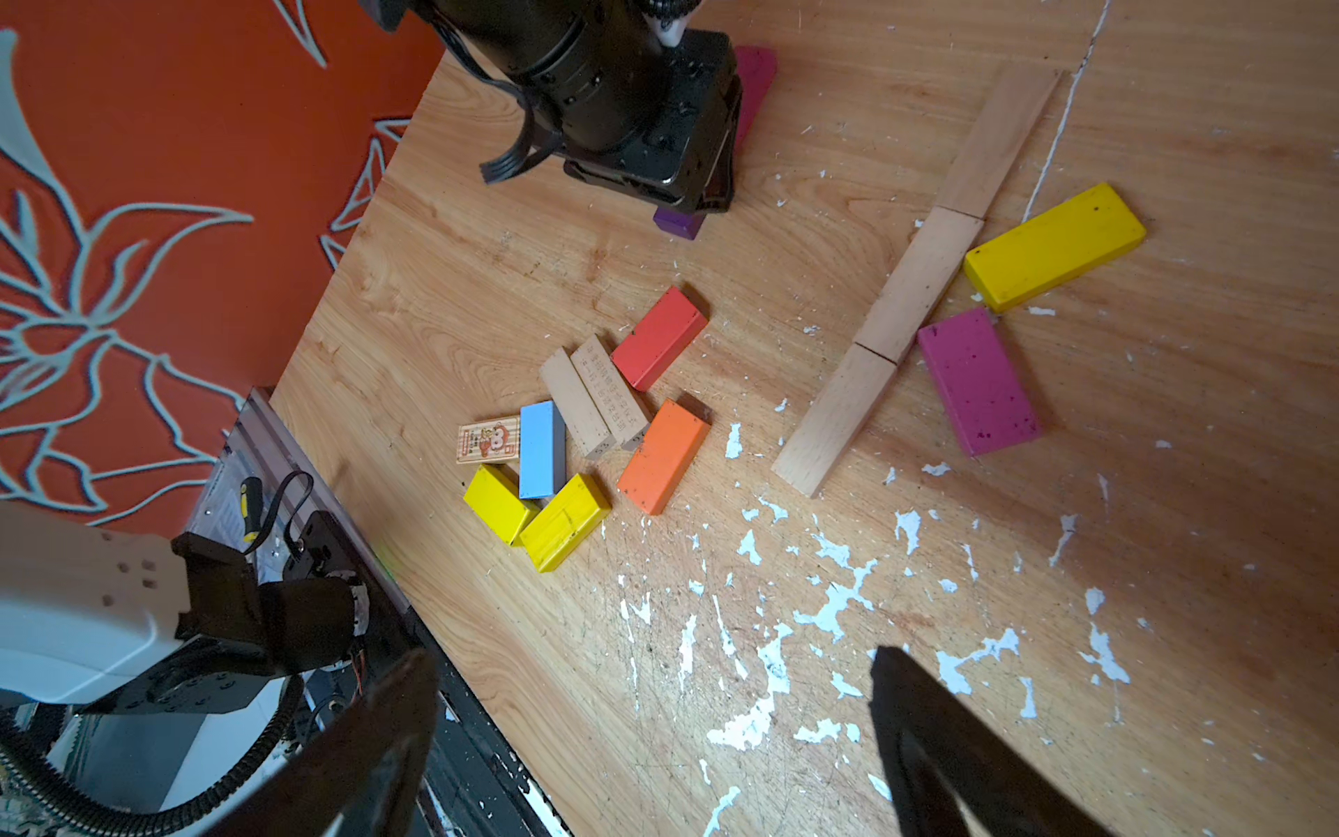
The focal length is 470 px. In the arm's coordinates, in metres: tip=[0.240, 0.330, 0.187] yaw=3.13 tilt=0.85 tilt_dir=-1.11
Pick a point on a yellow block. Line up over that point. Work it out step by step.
Yellow block: at (1054, 242)
Going straight down, the gripper lands at: (809, 598)
Error right in the picture: about 0.123 m
Error up in the picture: about 0.149 m
Picture right, in the arm's axes = (cos(yaw), sin(yaw)) = (cos(3.13), sin(3.13)) = (-1.000, 0.012)
Picture up, in the arm's axes = (-sin(yaw), cos(yaw)) = (-0.012, -1.000)
Move = error right * picture right + error up * picture up = 0.123 * (-1.000, 0.012) + 0.149 * (-0.012, -1.000) = (-0.125, -0.148) m
Goal = tip + move = (0.240, 0.330) + (-0.125, -0.148) = (0.115, 0.182) m
Distance to move = sqrt((-0.125)^2 + (-0.148)^2) = 0.194 m
Lined up to begin with (within 0.02 m)? 0.194 >= 0.02, so no
